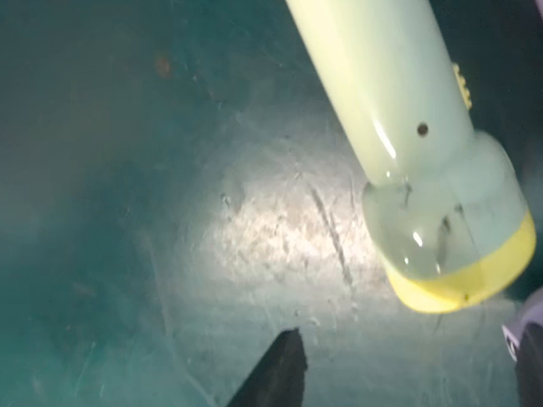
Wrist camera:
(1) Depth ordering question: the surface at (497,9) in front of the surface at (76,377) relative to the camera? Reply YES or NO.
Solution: YES
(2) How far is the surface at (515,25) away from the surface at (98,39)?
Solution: It's about 0.147 metres.
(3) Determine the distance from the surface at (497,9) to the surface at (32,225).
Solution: Close to 0.197 metres.
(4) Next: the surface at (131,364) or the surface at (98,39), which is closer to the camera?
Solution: The surface at (98,39), it seems.
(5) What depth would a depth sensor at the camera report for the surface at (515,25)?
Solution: I'd say 0.117 metres.
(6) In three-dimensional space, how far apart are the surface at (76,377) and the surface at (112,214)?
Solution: Roughly 0.077 metres in a straight line.
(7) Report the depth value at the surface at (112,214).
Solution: 0.197 metres or so.
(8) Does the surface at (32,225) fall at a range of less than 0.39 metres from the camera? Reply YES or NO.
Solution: YES
